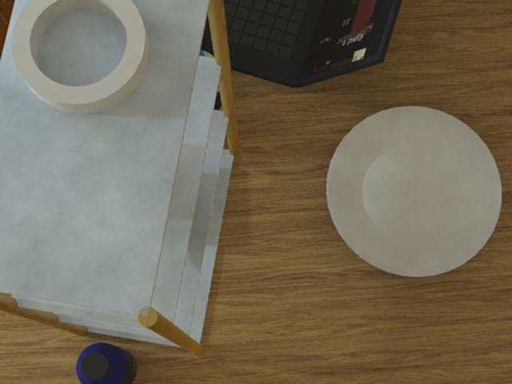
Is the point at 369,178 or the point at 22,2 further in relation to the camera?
the point at 369,178

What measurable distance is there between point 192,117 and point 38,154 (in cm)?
22.1

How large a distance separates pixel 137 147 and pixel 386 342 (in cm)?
60.1

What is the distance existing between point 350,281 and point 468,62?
1.167ft

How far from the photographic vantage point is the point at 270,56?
127.4 cm

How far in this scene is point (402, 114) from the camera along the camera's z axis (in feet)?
4.082

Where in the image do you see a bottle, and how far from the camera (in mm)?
(106, 365), 1048 mm

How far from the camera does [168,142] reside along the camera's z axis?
0.712m

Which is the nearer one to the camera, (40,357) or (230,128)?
(230,128)

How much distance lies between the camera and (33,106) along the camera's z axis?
72.0cm

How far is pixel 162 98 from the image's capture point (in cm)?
72.0

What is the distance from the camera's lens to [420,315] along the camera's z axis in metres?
1.204

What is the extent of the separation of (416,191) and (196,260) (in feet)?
1.170

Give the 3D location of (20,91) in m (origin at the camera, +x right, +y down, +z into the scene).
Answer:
(-0.188, -0.080, 0.723)

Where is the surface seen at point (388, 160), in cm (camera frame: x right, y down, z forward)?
(18.2, -4.4, 124.7)

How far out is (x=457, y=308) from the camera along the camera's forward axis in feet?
3.956

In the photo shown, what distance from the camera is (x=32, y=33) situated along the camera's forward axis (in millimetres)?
712

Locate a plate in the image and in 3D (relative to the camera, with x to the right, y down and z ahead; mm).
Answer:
(414, 191), at (216, -1, 1237)

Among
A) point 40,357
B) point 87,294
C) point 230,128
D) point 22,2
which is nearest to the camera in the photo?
point 87,294
